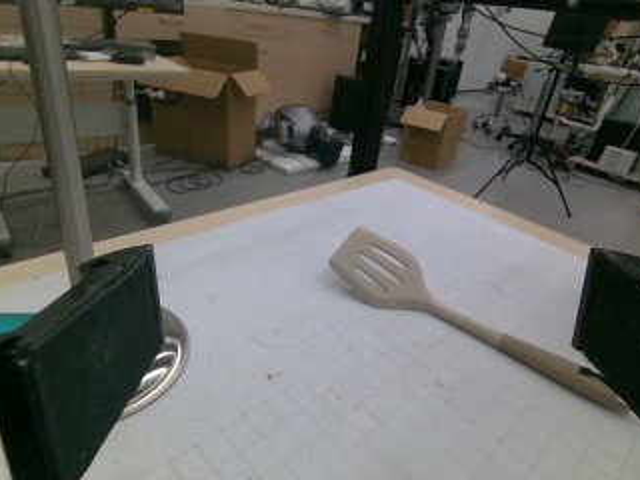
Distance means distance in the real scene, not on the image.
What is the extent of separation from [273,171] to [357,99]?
1185 mm

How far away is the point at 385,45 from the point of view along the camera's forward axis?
4.894 feet

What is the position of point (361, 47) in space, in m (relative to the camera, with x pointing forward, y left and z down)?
(3.604, -0.342, -1.609)

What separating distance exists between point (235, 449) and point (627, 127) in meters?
3.81

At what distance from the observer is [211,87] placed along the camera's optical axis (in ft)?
7.20

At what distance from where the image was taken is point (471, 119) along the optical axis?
415.4 centimetres

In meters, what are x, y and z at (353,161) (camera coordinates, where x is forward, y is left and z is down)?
(1.717, -0.131, -0.313)

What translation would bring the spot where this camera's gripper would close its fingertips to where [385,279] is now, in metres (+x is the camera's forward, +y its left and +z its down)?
(0.358, -0.060, 0.035)

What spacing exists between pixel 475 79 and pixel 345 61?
6.571ft

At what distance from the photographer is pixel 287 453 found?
0.998ft

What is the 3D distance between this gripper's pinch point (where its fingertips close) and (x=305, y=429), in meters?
0.25

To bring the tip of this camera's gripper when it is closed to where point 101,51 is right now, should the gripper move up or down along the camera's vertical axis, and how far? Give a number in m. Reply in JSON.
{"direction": "up", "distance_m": 0.694}

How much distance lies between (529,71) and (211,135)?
117.92 inches

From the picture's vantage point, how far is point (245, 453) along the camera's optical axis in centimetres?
30.1

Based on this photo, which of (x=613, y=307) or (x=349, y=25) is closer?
(x=613, y=307)

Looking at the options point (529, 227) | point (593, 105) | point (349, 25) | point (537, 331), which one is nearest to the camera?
point (537, 331)

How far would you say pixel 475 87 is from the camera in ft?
15.90

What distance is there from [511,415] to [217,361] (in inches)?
9.83

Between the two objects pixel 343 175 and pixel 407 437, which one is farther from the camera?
pixel 343 175

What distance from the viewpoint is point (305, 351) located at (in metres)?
0.39

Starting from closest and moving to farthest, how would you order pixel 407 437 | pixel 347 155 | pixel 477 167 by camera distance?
pixel 407 437, pixel 347 155, pixel 477 167

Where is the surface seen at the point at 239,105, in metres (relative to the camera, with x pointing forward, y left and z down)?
(2.375, 0.442, -0.738)

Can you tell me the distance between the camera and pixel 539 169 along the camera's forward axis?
2928 mm

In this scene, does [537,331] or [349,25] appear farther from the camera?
[349,25]

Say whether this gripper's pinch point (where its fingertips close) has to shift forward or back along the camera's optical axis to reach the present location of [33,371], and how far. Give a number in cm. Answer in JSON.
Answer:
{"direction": "back", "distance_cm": 6.0}

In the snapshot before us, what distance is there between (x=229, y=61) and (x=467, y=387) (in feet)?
7.83

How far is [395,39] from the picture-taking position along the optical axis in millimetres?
1493
